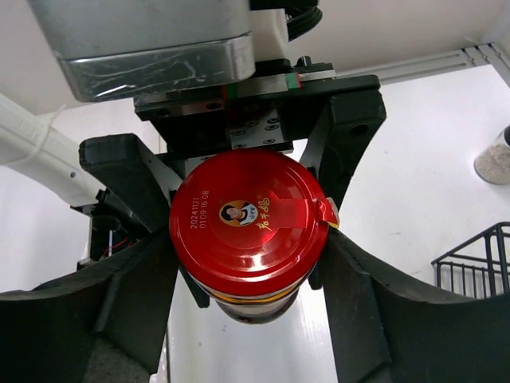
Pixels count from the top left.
[request] I'm curious how wide the red lid at [250, 211] is. Round it. Use a full sentence.
[reply] The width of the red lid at [250, 211] is 6 centimeters.
[request] Tell me which of the jar at [492, 161] and the red lid at [250, 211] sits nearer to the lens. Use a full sentence.
[reply] Out of the jar at [492, 161] and the red lid at [250, 211], closest to the camera is the red lid.
[request] Checking: how far is the red lid at [250, 211] from the jar at [492, 161]? Round it. Use a full sentence.
[reply] The direct distance between the red lid at [250, 211] and the jar at [492, 161] works out to 52 centimeters.
